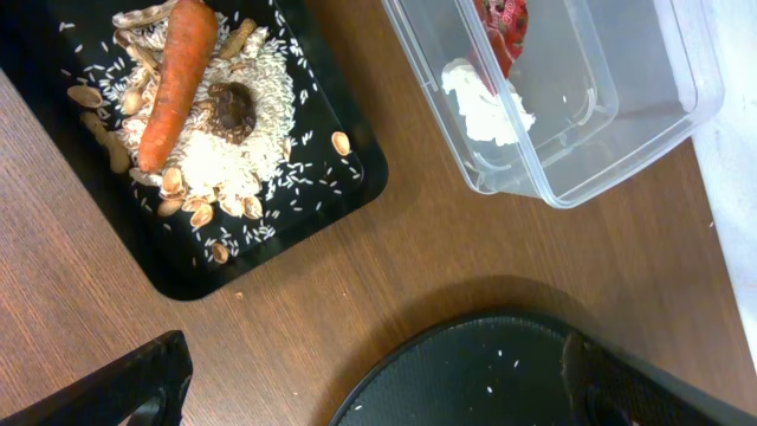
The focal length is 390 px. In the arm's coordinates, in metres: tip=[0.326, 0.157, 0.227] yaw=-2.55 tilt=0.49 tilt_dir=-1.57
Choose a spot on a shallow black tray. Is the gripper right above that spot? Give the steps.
Shallow black tray: pixel (167, 247)
Spot straight below the gripper: (300, 240)
Gap right in the picture ≈ -0.098 m
Gap up in the picture ≈ -0.005 m
Picture right, in the arm's axes = (cos(yaw), sin(yaw)) = (cos(-2.55), sin(-2.55)) = (-0.830, -0.558)
Picture up, in the arm's axes = (-sin(yaw), cos(yaw)) = (0.558, -0.830)
Move = gap right × picture right + gap up × picture up = -0.098 × (-0.830, -0.558) + (-0.005) × (0.558, -0.830) = (0.079, 0.059) m
Goal = tip + move = (0.326, 0.157) + (0.079, 0.059) = (0.405, 0.216) m
Distance to move = √(0.079² + 0.059²) = 0.099 m
Lined up (within 0.02 m)? 0.099 ≥ 0.02, so no
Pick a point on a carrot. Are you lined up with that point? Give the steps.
Carrot: pixel (193, 25)
Spot straight below the gripper: (300, 240)
Gap right in the picture ≈ -0.074 m
Gap up in the picture ≈ 0.151 m
Picture right, in the arm's axes = (cos(yaw), sin(yaw)) = (cos(-2.55), sin(-2.55)) = (-0.830, -0.558)
Picture up, in the arm's axes = (-sin(yaw), cos(yaw)) = (0.558, -0.830)
Move = gap right × picture right + gap up × picture up = -0.074 × (-0.830, -0.558) + 0.151 × (0.558, -0.830) = (0.146, -0.084) m
Goal = tip + move = (0.326, 0.157) + (0.146, -0.084) = (0.472, 0.073) m
Distance to move = √(0.146² + (-0.084)²) = 0.168 m
Lined up (within 0.02 m)? 0.168 ≥ 0.02, so no
